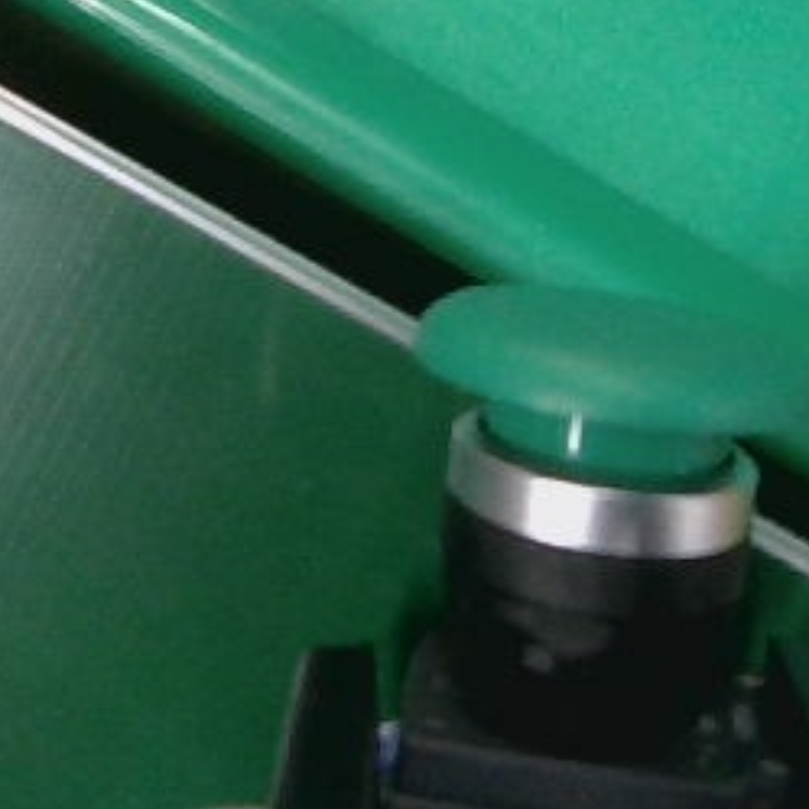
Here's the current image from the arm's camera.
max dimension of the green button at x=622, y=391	37 millimetres
